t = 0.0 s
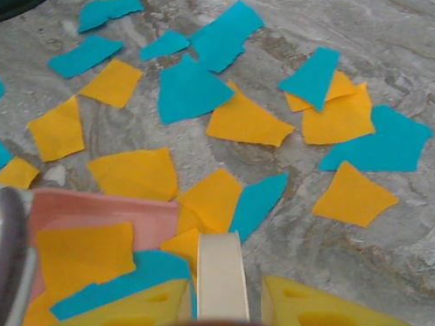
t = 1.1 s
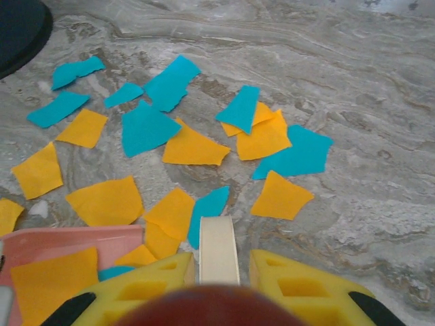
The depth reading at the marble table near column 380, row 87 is 34 centimeters.
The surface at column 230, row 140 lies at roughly 31 centimeters from the camera.
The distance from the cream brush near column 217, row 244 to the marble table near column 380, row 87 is 34 centimeters.
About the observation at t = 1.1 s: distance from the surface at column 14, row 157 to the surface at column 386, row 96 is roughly 46 centimeters
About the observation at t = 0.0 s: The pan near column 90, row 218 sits 28 centimeters from the camera.
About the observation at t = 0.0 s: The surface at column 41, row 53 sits 36 centimeters from the camera.
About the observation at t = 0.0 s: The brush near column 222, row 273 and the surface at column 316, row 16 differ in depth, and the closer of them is the brush near column 222, row 273.
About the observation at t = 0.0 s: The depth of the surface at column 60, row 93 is 34 centimeters.
